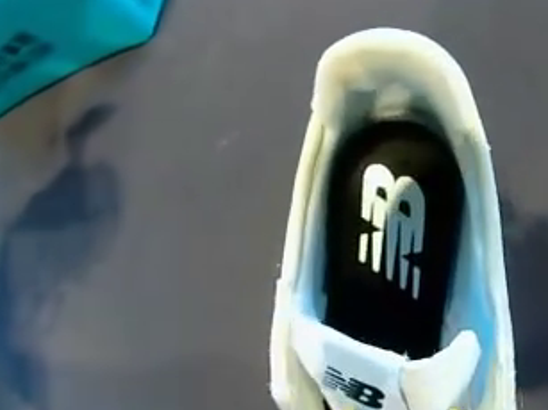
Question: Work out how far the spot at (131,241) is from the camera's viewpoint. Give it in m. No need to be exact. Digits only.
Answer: 0.27

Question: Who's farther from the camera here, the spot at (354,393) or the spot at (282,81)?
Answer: spot at (282,81)

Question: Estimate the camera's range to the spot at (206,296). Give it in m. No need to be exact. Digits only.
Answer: 0.24

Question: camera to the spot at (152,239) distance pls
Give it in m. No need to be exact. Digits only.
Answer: 0.26

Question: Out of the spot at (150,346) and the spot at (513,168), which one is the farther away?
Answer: spot at (150,346)

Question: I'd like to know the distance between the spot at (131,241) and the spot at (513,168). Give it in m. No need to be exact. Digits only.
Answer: 0.26

